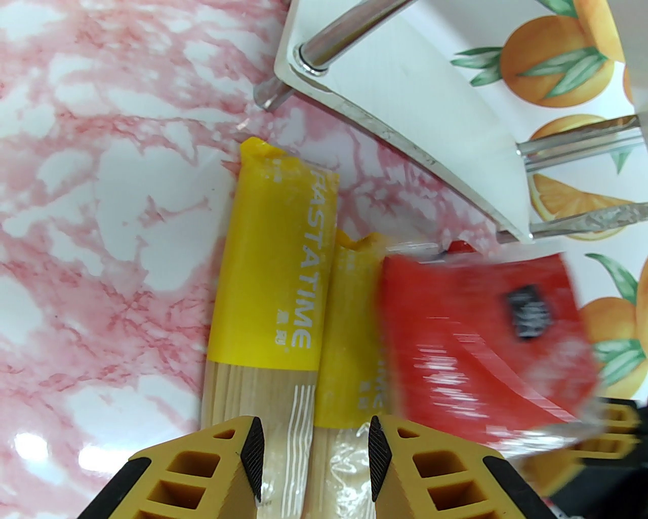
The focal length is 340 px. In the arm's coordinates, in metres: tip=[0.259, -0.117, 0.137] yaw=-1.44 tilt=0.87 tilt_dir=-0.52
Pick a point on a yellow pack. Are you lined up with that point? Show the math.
Yellow pack: at (273, 284)
Where the gripper would land if lowered vertically: (173, 365)
Error right in the image ≈ 0.057 m
Error up in the image ≈ 0.053 m
Image right, in the arm's axes = (cos(yaw), sin(yaw)) = (cos(-1.44), sin(-1.44)) = (0.130, -0.991)
Image up, in the arm's axes = (-sin(yaw), cos(yaw)) = (0.991, 0.130)
Move = error right × image right + error up × image up = 0.057 × (0.130, -0.991) + 0.053 × (0.991, 0.130) = (0.060, -0.050) m
Goal = tip + move = (0.259, -0.117) + (0.060, -0.050) = (0.319, -0.167) m
Length of the move = √(0.060² + (-0.050)²) = 0.078 m
Lined up (within 0.02 m)? 0.078 ≥ 0.02, so no
